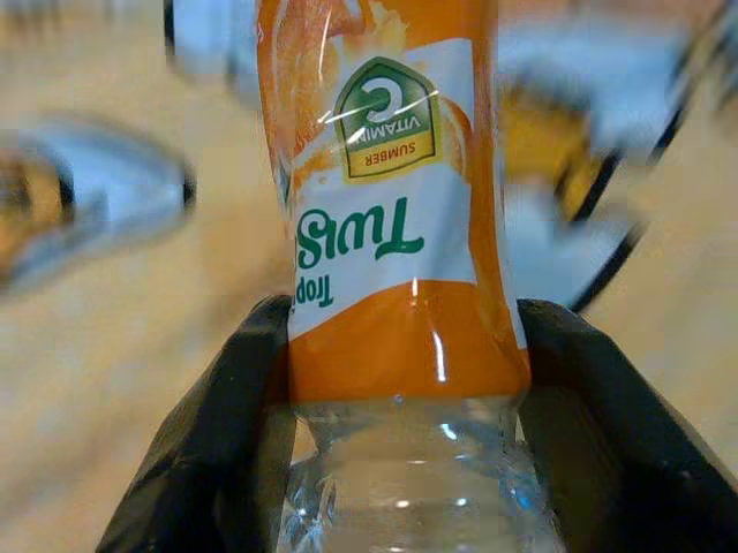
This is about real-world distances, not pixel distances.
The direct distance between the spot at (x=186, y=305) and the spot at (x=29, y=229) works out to 87mm.
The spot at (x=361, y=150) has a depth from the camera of 80mm.
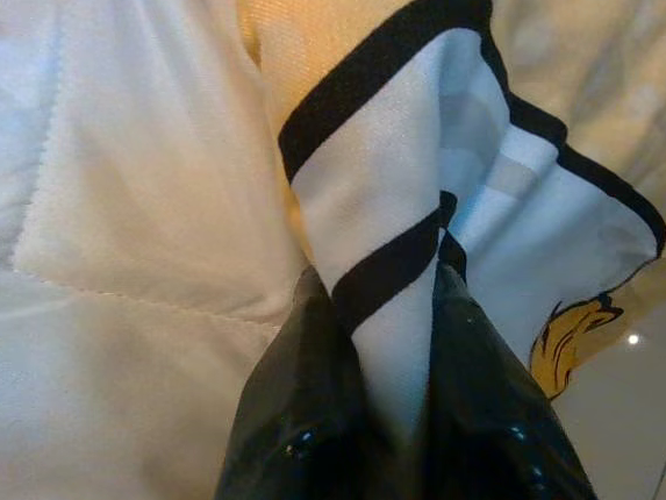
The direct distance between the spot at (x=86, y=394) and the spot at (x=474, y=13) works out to 95mm.
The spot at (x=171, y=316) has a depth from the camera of 98mm.
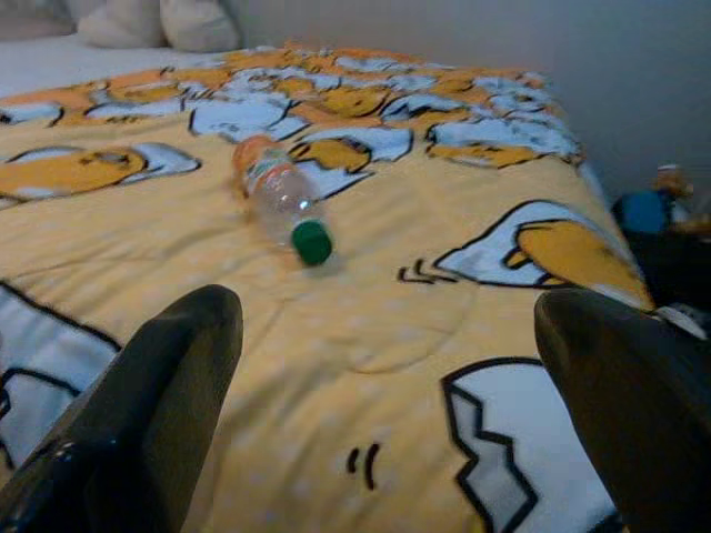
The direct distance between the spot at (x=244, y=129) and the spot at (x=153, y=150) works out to 132mm.
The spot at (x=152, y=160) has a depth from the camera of 513mm.
